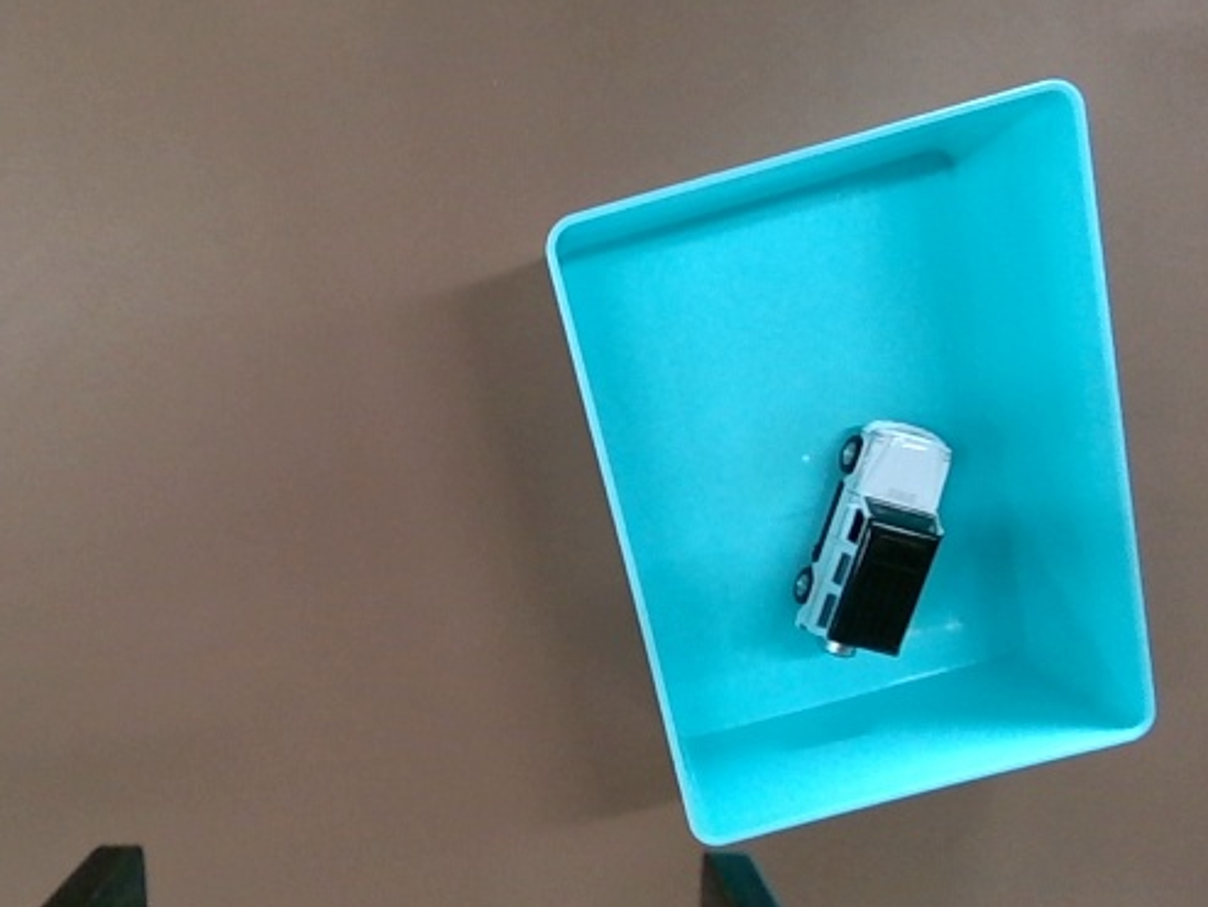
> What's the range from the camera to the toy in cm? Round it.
50 cm
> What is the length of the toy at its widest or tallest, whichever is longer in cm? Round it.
13 cm
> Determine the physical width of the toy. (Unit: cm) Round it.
6 cm
